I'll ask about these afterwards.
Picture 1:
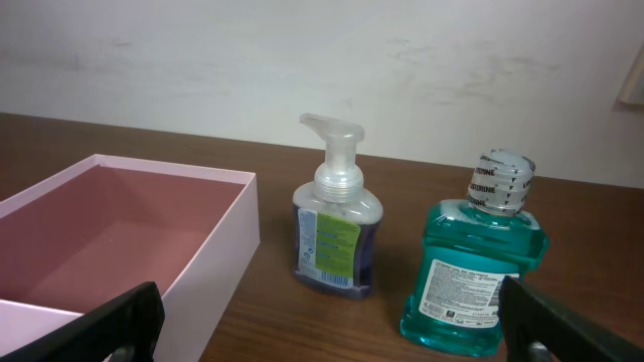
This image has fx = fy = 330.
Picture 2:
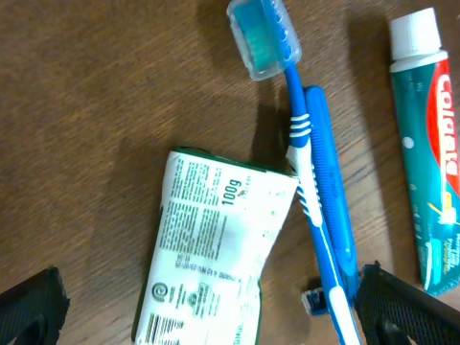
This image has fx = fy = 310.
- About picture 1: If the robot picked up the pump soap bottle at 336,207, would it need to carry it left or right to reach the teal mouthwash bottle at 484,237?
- right
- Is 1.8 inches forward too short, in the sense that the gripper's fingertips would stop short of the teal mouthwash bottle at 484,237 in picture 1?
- yes
